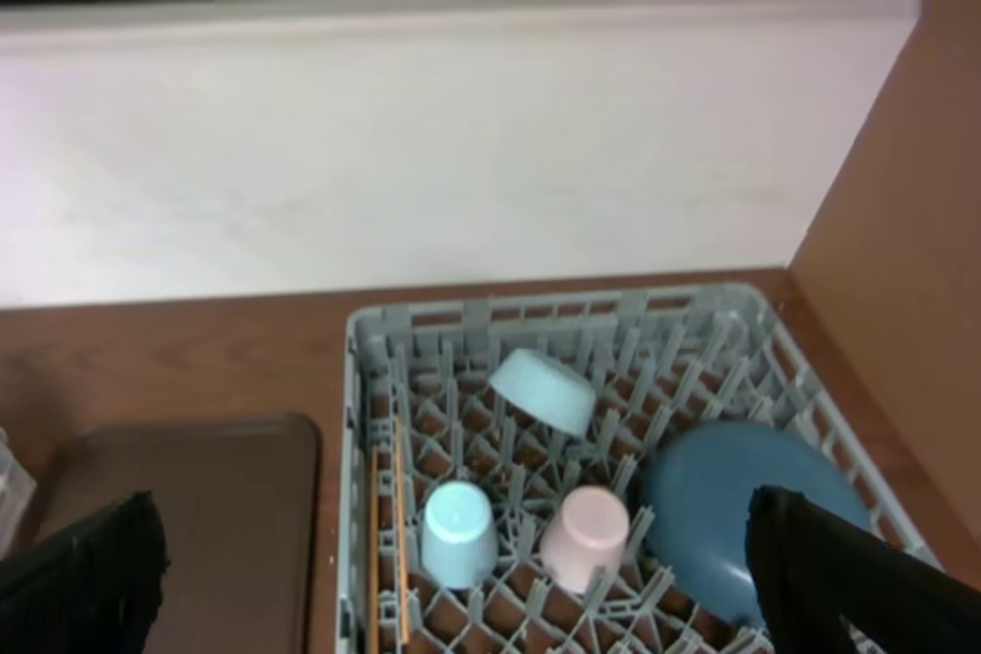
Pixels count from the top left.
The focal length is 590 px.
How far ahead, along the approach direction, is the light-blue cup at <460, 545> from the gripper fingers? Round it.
12in

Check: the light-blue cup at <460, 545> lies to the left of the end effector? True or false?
false

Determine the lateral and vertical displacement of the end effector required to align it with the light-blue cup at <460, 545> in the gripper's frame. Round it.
right 1in, then down 12in

